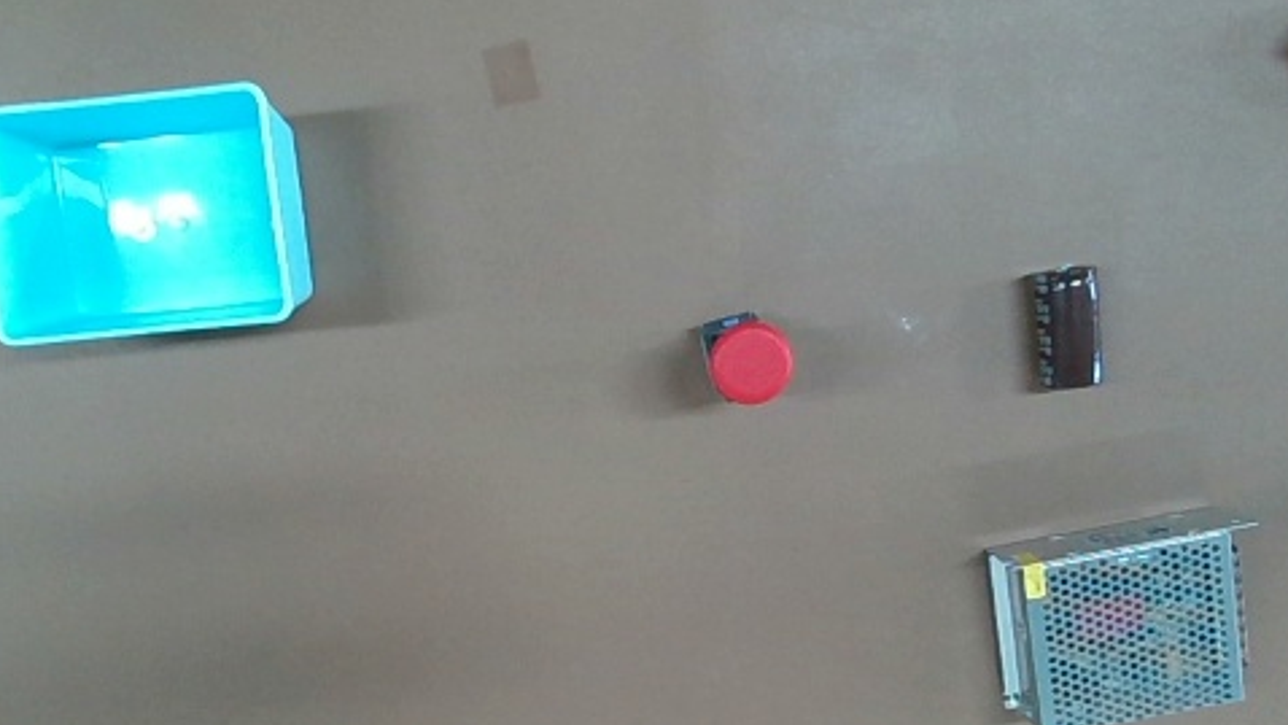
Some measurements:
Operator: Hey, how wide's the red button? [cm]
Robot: Best guess: 3.9 centimeters.
